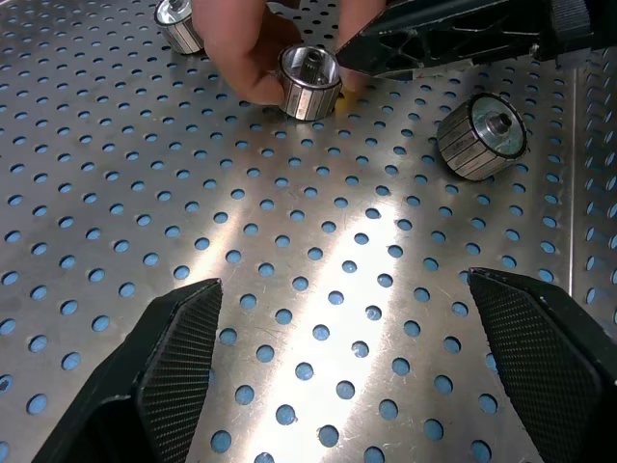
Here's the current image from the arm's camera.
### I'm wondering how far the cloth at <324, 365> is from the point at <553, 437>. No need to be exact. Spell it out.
no cloth in this image

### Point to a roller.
<309, 82>

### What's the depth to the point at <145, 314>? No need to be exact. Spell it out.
seventy-nine millimetres

